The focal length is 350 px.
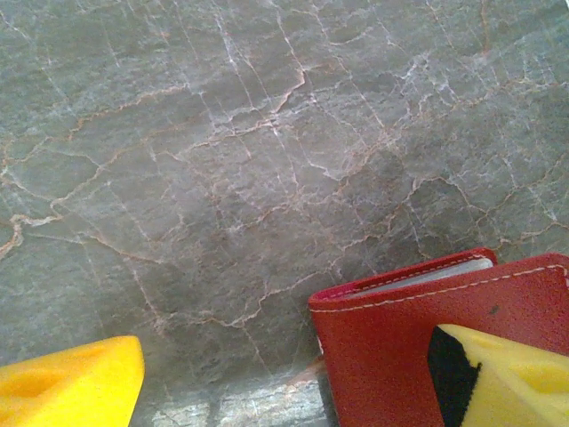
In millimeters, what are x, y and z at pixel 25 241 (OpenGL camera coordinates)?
(-80, -8, -108)

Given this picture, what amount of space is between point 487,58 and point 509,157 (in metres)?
0.04

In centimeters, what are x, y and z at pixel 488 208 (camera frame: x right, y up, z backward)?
(8.3, 0.2, -13.8)

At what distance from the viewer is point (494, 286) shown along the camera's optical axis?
9.6 cm

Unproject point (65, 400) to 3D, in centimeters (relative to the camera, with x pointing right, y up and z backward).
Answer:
(-3.9, -3.4, -6.3)

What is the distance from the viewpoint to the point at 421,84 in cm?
13.5

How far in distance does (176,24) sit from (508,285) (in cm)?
13.2

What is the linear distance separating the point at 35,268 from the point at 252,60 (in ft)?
0.32

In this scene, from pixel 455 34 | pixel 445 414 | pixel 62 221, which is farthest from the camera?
pixel 455 34

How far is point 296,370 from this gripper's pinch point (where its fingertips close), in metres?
0.04

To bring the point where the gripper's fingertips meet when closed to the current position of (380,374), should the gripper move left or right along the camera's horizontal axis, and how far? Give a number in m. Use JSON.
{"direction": "right", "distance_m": 0.029}

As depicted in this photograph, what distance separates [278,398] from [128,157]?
9.6 cm

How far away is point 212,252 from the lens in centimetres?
11.9

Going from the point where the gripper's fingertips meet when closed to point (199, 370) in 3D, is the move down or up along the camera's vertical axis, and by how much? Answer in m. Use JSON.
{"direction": "down", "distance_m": 0.018}

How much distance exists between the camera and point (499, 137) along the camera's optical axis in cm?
14.0

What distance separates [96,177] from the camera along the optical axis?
113mm

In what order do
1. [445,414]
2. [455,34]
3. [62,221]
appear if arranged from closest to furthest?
[445,414] → [62,221] → [455,34]

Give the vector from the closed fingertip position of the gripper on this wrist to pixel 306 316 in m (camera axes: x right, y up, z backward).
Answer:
(0.008, -0.001, -0.030)

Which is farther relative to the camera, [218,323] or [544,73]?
[544,73]

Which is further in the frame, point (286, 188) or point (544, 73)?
point (544, 73)

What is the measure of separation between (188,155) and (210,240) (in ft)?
0.10

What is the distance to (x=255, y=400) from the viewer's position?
12.0cm

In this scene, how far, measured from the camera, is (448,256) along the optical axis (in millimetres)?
131

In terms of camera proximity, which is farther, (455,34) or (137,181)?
(455,34)

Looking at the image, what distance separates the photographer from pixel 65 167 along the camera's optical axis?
111 mm

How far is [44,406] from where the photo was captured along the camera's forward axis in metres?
0.06

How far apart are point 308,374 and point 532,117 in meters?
0.14
